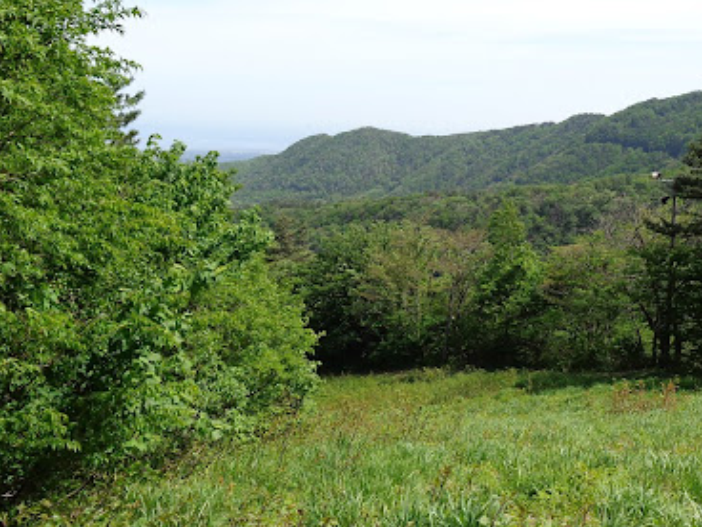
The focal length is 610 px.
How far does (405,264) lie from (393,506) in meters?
48.5

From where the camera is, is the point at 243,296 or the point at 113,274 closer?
the point at 113,274

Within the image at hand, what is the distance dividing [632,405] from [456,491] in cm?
1499

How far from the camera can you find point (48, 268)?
9840 millimetres

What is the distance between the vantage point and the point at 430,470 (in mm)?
7509

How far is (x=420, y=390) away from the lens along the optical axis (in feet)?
120

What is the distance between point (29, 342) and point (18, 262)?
3.70 ft

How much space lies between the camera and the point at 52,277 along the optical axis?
33.1 ft

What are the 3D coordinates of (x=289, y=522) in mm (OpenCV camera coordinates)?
(-508, 2283, 5687)

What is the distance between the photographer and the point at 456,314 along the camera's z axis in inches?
2038

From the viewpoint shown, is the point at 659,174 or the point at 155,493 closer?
the point at 155,493

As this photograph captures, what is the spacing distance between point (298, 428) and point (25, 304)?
4.93 m

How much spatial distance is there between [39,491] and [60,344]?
236cm

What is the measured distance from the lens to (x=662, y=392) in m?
21.4

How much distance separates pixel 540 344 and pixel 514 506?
134 feet

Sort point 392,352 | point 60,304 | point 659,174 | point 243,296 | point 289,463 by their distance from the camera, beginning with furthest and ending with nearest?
point 392,352
point 659,174
point 243,296
point 60,304
point 289,463

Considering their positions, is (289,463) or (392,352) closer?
(289,463)

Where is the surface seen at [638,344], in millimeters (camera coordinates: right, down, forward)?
(17724, 5012, 35682)

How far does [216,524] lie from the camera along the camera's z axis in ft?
18.1

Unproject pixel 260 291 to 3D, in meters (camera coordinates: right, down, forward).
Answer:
(-3.54, 1.08, 25.80)

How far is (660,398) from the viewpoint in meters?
20.2

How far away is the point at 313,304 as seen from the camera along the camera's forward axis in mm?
65283

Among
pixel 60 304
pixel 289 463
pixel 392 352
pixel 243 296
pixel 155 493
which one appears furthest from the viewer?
pixel 392 352
